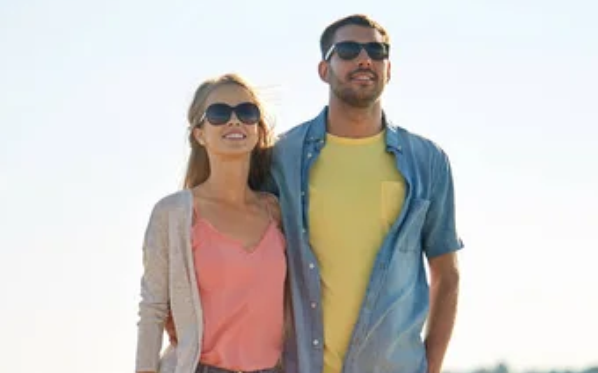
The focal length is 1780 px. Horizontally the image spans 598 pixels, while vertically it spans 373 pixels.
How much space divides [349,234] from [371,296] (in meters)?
0.23

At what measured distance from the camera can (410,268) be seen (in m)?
6.40

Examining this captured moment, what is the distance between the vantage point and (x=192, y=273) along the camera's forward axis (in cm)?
602

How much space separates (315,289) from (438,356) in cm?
65

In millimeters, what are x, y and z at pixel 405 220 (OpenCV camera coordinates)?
(381, 123, 6379)

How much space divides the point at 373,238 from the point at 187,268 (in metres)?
0.71

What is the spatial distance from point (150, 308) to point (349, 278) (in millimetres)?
713

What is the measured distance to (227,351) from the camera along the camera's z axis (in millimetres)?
6013

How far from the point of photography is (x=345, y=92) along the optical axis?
6.45 meters

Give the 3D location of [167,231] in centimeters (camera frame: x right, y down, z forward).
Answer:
(-45, 15, 611)

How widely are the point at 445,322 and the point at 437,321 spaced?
3 cm

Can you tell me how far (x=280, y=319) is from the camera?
20.0ft

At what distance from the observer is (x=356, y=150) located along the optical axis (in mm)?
6479

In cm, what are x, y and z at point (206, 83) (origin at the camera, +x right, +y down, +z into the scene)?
(-33, -36, 631)

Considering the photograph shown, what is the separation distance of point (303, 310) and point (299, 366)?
194 millimetres

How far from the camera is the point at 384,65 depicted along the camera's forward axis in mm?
6449

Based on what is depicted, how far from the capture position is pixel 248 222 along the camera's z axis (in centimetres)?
620

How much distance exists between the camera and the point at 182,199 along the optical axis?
6.15 m
